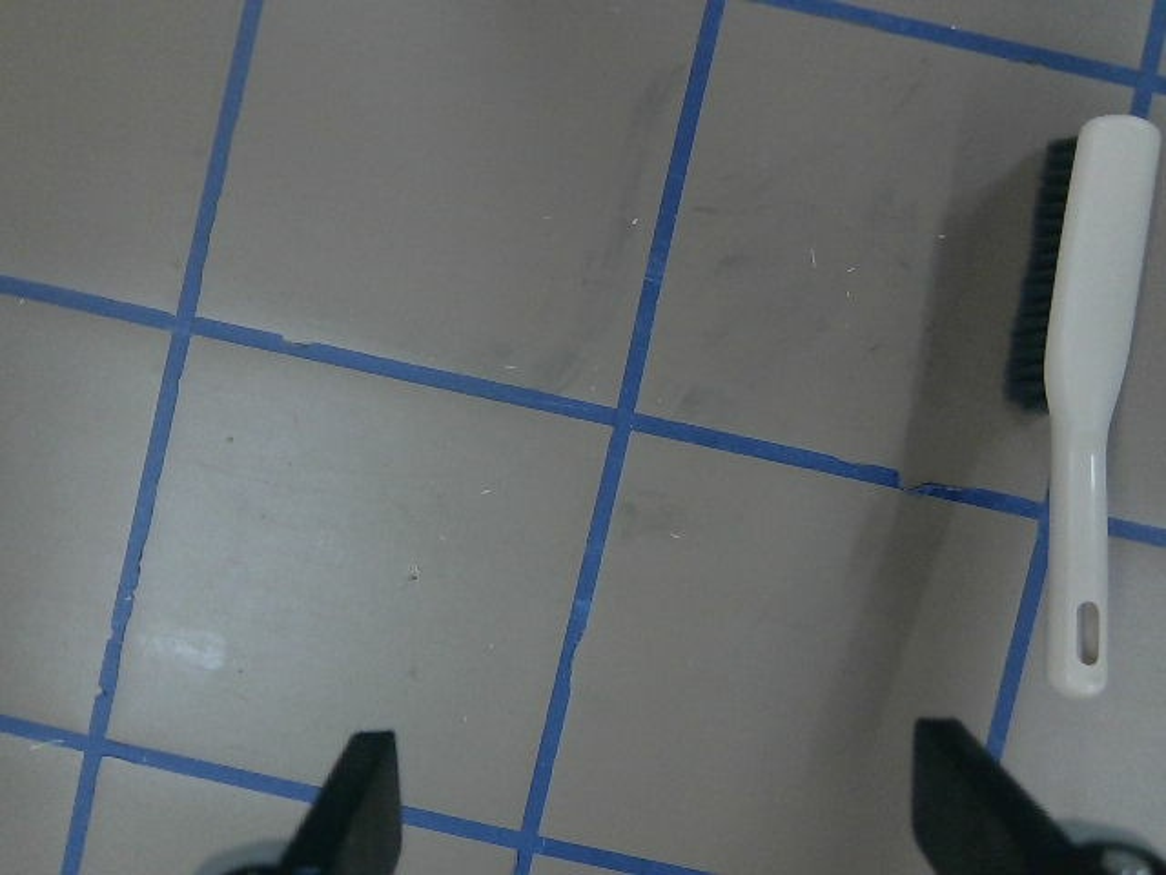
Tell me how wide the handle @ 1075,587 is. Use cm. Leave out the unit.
2.4
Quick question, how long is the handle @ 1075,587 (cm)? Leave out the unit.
12.3
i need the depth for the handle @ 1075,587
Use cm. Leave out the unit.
37.9
